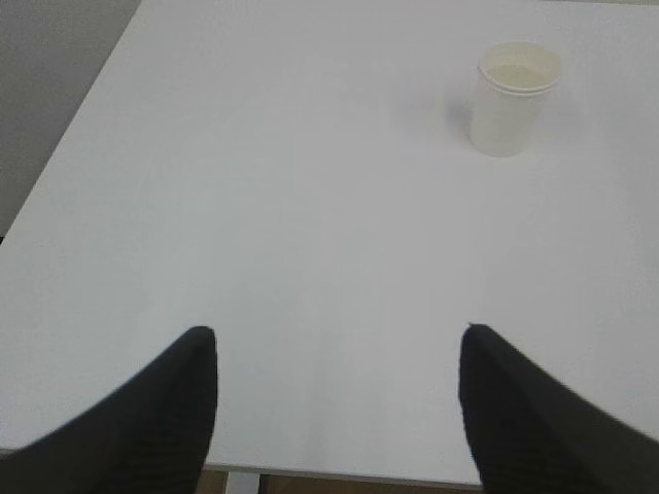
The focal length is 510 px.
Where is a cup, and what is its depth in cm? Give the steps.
Pixel: (518, 71)
Edge pixels: (477, 82), (539, 113)
Size in pixels = √((539 − 477)² + (113 − 82)²) = 69 px
Real size ≈ 5.8 cm
Distance from the camera = focal length × real size / size in pixels = 510 × 5.8 / 69 = 42.9 cm
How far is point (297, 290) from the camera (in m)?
0.386
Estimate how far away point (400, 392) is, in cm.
33.6
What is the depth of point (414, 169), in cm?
46.4
